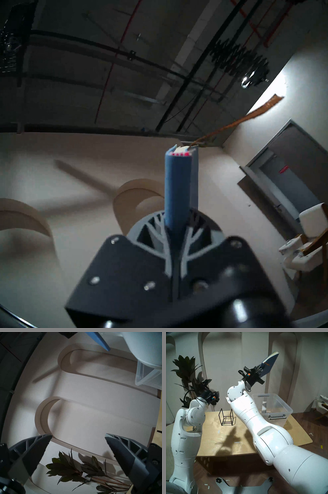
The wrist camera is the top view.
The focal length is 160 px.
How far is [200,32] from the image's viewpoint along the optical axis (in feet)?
7.683

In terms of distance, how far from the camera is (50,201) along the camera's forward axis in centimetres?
121.8

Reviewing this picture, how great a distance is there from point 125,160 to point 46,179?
2.814 ft

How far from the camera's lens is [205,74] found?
11.752 ft

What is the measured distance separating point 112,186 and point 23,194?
752mm

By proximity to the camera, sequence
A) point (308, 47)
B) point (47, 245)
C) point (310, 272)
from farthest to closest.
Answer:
point (308, 47), point (310, 272), point (47, 245)

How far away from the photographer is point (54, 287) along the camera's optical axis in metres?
0.942

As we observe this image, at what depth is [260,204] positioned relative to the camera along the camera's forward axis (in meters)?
3.028

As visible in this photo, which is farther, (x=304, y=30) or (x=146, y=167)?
(x=304, y=30)

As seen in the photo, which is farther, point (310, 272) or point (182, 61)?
point (182, 61)

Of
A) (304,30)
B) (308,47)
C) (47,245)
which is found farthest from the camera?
(304,30)

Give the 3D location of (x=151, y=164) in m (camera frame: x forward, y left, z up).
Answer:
(2.136, 0.170, -0.007)

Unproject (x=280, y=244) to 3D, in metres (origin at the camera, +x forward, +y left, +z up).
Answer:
(2.421, -2.009, -1.410)

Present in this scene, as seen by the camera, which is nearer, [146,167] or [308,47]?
[146,167]

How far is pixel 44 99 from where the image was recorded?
80.29 inches

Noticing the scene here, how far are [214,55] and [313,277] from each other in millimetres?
3090

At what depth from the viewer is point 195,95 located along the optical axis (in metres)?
4.001

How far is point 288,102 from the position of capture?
2.965 metres

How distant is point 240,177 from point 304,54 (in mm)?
3058

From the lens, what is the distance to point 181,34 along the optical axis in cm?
228.0

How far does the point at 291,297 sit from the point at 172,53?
382.6 centimetres

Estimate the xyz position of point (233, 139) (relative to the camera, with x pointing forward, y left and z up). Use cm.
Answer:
(400.4, -180.2, 64.0)

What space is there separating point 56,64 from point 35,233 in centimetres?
190.2
